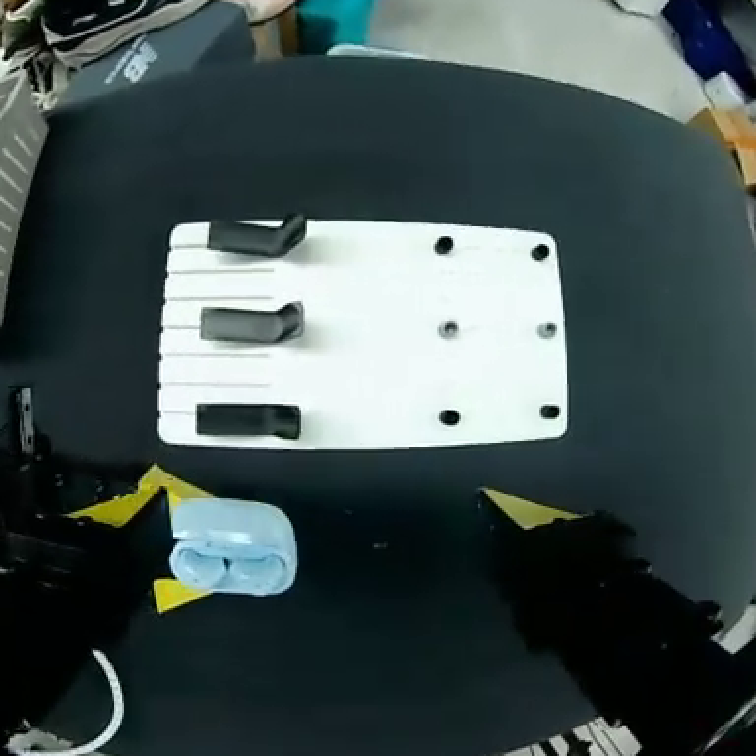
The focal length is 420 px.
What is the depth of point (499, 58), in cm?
118.1
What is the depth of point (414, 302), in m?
0.283
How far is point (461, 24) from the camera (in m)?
1.204
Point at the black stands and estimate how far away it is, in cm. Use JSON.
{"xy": [254, 321], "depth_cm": 25.9}
